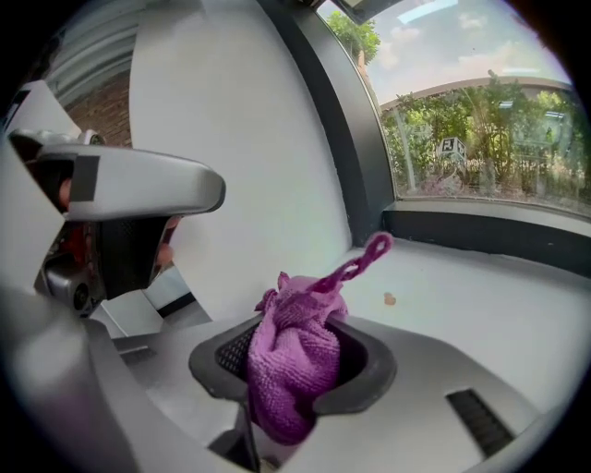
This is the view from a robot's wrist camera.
How far back from the lens is the spot at 337,131? 169 millimeters
Work out how far the spot at 416,258 is from the camera's viewpoint. 160 millimeters
Depth of the spot at 246,283 from the viewer? 155 millimeters
